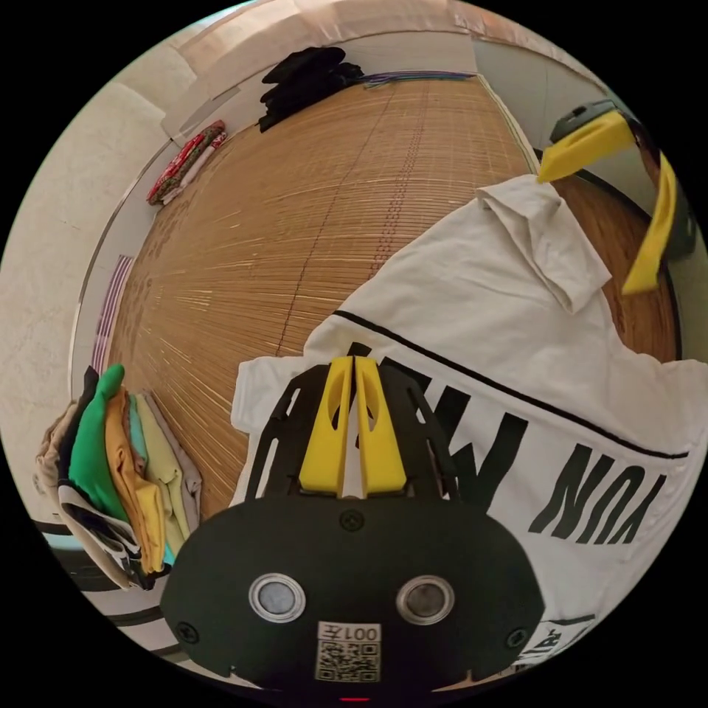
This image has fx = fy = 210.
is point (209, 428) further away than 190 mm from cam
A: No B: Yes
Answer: B
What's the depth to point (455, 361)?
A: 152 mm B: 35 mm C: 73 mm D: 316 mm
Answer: A
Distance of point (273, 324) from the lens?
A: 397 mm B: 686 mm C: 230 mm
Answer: C
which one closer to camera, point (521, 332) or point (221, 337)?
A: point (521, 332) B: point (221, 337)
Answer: A
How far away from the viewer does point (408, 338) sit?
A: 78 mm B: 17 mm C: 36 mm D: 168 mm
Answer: D
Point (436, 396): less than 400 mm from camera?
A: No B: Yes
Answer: B
